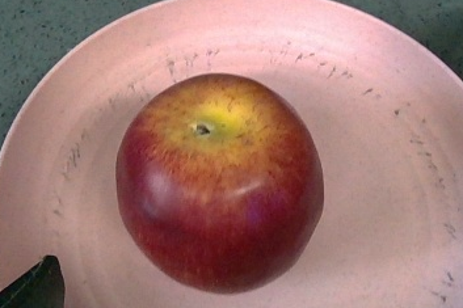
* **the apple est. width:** 7.3cm.
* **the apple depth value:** 16.6cm.
